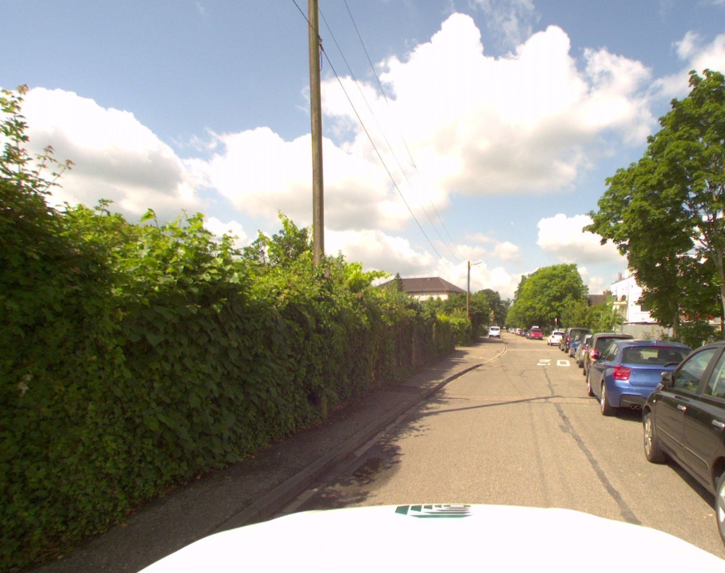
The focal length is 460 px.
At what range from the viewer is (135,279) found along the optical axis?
3.69m

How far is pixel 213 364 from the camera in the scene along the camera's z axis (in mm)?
4779

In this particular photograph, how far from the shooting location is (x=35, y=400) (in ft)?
10.3

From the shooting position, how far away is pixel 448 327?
2637 centimetres

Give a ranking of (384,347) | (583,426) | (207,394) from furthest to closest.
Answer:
(384,347) → (583,426) → (207,394)

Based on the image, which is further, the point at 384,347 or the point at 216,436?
the point at 384,347

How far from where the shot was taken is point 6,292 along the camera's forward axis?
299 cm

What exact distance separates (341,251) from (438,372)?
5240 mm

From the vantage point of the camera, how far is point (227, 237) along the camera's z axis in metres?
5.22

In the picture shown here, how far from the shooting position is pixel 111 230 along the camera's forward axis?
3.57 metres

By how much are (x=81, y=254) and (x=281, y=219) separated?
19.8ft

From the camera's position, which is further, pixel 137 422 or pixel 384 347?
pixel 384 347

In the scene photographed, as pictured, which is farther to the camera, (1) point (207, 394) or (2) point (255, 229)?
(2) point (255, 229)

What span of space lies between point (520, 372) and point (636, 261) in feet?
49.5

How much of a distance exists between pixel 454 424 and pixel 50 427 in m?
5.57

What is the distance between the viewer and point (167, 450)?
14.2ft

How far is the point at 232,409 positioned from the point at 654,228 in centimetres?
2277

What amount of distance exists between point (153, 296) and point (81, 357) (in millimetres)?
1047

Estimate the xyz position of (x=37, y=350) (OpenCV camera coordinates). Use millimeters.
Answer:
(-1998, 414, 3201)

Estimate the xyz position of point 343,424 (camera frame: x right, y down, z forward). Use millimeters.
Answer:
(-259, 2112, 7134)

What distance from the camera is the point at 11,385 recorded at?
119 inches

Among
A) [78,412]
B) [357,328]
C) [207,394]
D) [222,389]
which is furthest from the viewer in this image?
[357,328]

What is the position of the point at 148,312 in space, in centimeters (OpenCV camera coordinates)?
(-177, 23, 423)
